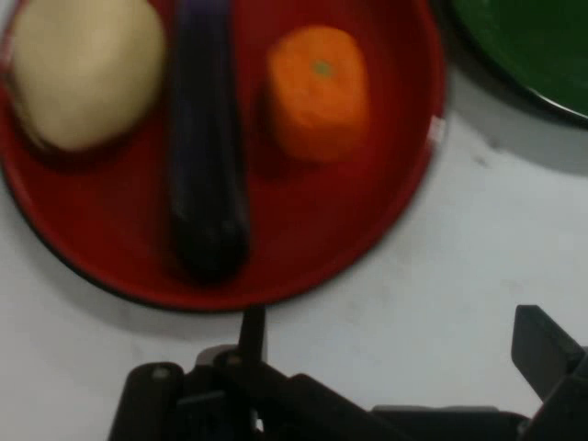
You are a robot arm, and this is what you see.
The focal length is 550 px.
Please tell me the depth of the green plate @ (532, 46) as seen from the camera. Answer in a sentence.
Answer: It's about 12.3 inches away.
What's the camera depth reading for the potato @ (82, 73)? Tell me briefly.
Answer: Looks like 10.8 inches.
How far into the scene is the spot at (542, 21), counting from the camera? Answer in a sentence.
Answer: I'd estimate 12.4 inches.
Camera distance of the spot at (112, 351)? Answer in a sentence.
Answer: It's about 12.0 inches away.
